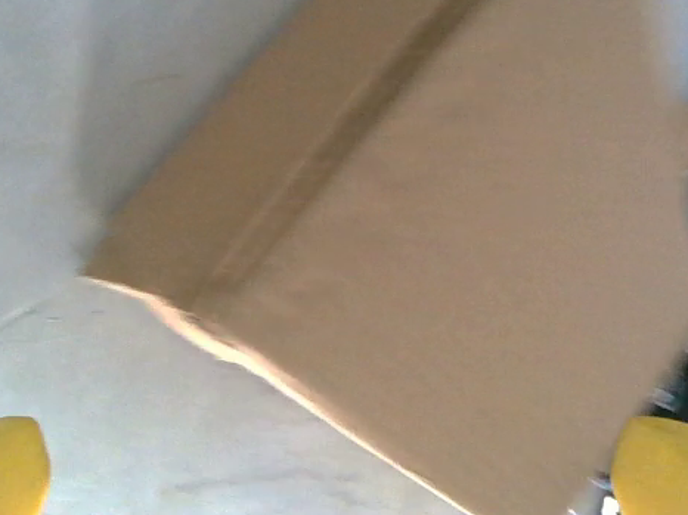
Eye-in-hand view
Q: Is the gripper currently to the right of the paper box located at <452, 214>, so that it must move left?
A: No
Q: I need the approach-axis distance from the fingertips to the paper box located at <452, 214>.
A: Approx. 3.0 inches
